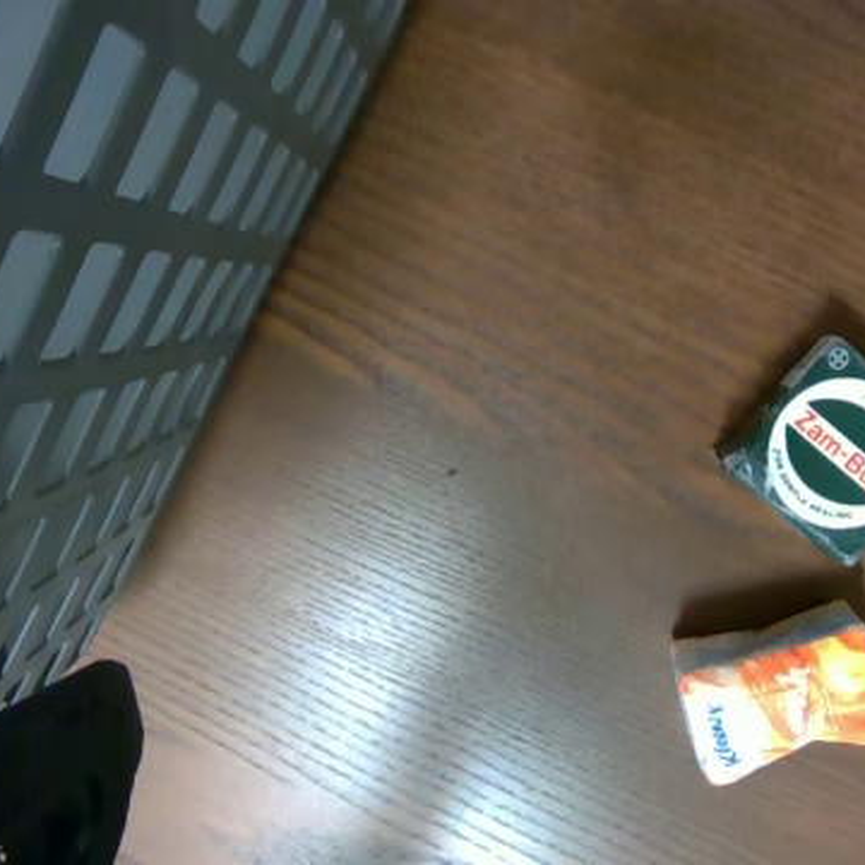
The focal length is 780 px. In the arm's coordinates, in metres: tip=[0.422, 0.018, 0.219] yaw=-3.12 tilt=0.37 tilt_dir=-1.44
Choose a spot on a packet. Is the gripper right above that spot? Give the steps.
Packet: at (777, 683)
Spot straight below the gripper: (525, 466)
Gap right in the image: about 0.095 m
Gap up in the image: about -0.075 m
Image right, in the arm's axes = (cos(yaw), sin(yaw)) = (cos(-3.12), sin(-3.12)) = (-1.000, -0.022)
Image up, in the arm's axes = (-sin(yaw), cos(yaw)) = (0.022, -1.000)
Move = gap right * image right + gap up * image up = 0.095 * (-1.000, -0.022) + (-0.075) * (0.022, -1.000) = (-0.097, 0.073) m
Target = tip + move = (0.422, 0.018) + (-0.097, 0.073) = (0.325, 0.091) m
Length of the move = sqrt((-0.097)^2 + 0.073^2) = 0.121 m
Lined up (within 0.02 m)? 0.121 >= 0.02, so no
